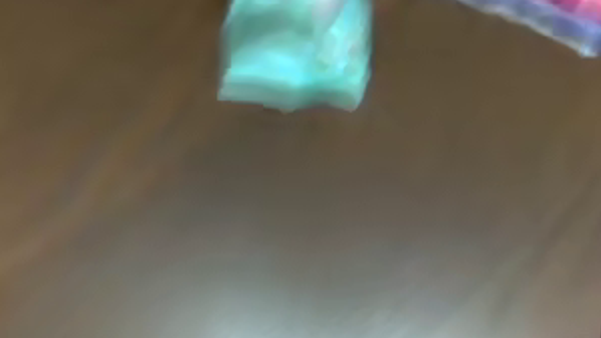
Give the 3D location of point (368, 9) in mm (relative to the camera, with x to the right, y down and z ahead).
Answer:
(37, -87, 349)

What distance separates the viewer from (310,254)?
37.2 cm

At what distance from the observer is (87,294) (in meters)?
0.371

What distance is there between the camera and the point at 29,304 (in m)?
0.371

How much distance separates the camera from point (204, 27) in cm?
35.0

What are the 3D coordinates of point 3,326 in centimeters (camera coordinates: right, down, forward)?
(-17.1, 9.0, 37.3)

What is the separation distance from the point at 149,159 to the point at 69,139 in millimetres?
46

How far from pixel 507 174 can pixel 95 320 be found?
24.5 centimetres

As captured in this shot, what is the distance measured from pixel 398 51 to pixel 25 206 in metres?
0.226

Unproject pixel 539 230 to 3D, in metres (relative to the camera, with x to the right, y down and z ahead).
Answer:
(0.132, 0.033, 0.374)

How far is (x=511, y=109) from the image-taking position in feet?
1.189

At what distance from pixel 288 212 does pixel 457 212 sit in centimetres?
9.3

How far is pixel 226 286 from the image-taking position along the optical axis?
37.4 centimetres

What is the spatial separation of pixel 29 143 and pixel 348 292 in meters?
0.197

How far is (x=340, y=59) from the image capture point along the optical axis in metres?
0.332

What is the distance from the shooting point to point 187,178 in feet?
1.190

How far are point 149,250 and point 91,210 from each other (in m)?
0.040

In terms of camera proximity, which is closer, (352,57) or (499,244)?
(352,57)

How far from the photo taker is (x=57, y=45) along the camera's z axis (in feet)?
1.141
